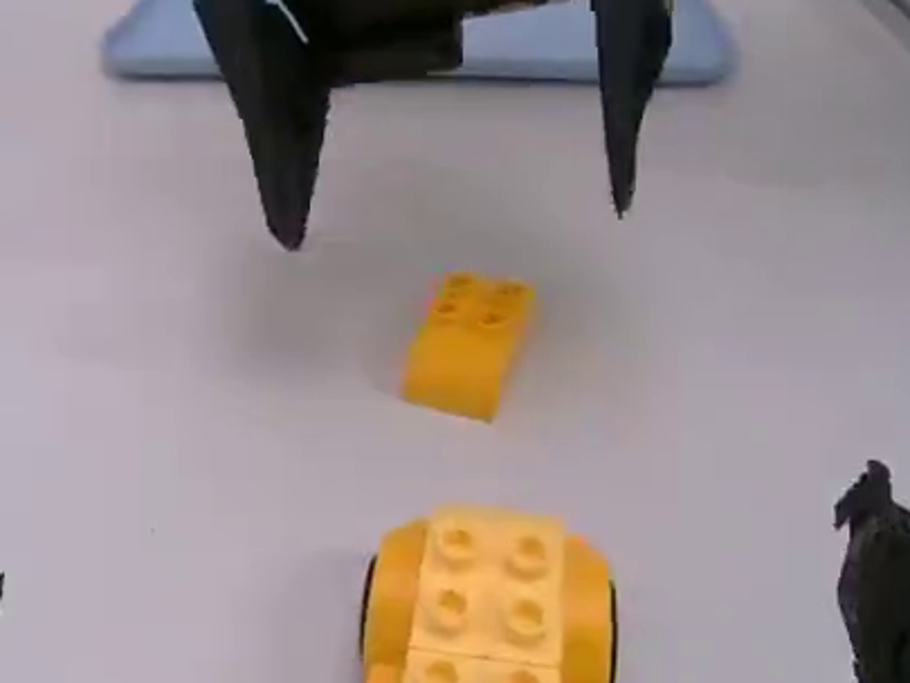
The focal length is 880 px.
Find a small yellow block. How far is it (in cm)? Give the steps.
Position in the image: (463, 344)
Edges: (420, 325), (515, 360)
Apparent span = sqrt((515 - 420)^2 + (360 - 325)^2) = 101 px
Actual span: about 3.4 cm
Depth = focal length * actual span / apparent span = 880 * 3.4 / 101 = 29.6 cm
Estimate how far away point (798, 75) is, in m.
0.511
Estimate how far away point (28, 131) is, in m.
0.468
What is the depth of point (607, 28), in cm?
23.2
